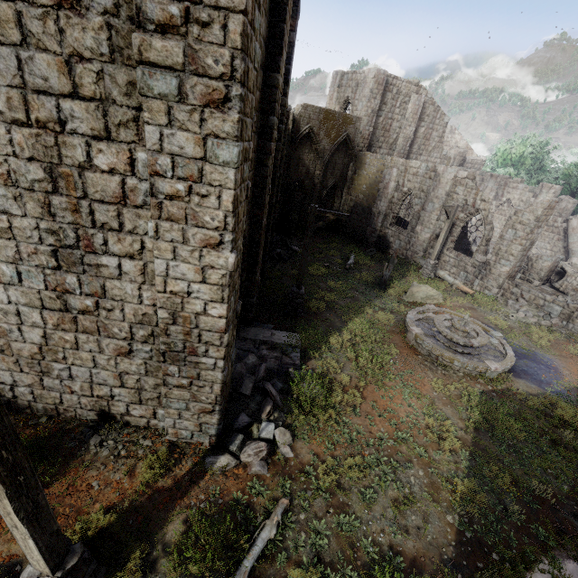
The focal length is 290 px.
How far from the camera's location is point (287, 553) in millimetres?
5406

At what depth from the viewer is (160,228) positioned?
4.63 metres

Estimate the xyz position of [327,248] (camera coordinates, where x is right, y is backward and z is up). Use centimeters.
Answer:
(301, -2269, 315)

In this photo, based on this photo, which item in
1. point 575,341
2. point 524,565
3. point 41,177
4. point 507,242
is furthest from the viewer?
point 507,242

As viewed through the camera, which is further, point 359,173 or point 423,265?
point 359,173

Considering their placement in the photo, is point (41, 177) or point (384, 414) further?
point (384, 414)

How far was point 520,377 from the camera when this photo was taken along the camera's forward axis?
10711 millimetres

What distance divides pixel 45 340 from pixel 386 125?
29069 mm

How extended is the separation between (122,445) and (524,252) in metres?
20.1

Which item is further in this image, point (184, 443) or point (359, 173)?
point (359, 173)

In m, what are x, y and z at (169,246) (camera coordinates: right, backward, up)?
(-1.97, -4.77, 0.71)

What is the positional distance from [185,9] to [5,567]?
8751 mm

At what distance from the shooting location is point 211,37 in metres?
3.47

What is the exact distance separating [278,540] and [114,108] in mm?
7846

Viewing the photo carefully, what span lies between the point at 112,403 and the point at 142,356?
1845 mm

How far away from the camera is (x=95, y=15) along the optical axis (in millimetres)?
3637

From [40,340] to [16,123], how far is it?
14.0 feet

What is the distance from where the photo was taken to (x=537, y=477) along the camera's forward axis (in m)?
7.34

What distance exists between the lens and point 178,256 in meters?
4.85

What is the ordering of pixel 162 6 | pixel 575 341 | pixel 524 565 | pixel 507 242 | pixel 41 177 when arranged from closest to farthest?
1. pixel 162 6
2. pixel 41 177
3. pixel 524 565
4. pixel 575 341
5. pixel 507 242

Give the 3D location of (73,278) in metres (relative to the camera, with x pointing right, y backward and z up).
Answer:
(-4.06, -5.45, 0.20)

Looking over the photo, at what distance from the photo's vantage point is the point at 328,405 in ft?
27.8

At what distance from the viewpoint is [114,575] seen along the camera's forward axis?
480 cm
